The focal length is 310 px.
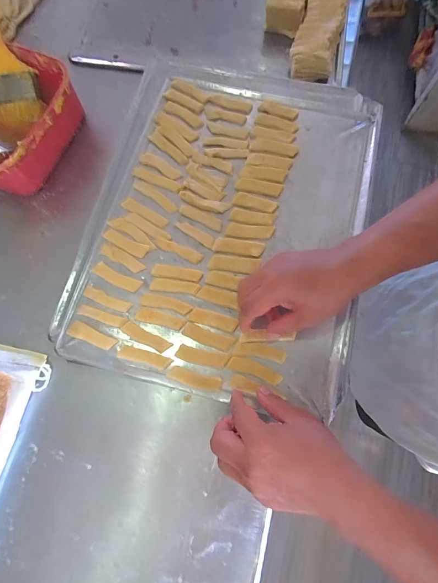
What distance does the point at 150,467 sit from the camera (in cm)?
35.5

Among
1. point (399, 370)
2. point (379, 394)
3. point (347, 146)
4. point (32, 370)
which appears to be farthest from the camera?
point (379, 394)

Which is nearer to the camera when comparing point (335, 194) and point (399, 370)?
point (335, 194)

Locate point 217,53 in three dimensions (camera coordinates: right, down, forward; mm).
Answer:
(-1, -422, 540)

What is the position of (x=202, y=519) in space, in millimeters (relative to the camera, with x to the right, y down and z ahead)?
(-16, 248, 338)

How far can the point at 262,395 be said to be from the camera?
32.2 cm

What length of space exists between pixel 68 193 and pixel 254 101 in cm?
30.6

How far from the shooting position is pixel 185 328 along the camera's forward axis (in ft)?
1.21

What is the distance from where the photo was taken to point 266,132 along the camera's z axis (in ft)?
1.42

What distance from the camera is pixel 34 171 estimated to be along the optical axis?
0.45 m

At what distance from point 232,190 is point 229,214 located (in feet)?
0.12

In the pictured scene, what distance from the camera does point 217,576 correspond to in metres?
0.33

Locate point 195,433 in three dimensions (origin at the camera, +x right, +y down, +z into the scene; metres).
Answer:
(-0.027, 0.169, 0.368)

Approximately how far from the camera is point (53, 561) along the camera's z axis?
0.34 m

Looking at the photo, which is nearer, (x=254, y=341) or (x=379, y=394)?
(x=254, y=341)

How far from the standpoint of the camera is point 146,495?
348 millimetres

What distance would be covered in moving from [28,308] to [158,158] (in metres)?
0.27

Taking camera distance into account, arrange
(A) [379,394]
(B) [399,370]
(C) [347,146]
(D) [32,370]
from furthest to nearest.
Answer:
1. (A) [379,394]
2. (B) [399,370]
3. (C) [347,146]
4. (D) [32,370]

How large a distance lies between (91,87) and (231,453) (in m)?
0.57

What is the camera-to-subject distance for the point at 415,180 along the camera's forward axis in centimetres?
141.4

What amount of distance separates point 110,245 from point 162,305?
10.4cm

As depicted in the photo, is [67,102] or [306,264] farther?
[67,102]

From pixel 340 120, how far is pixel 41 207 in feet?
1.48
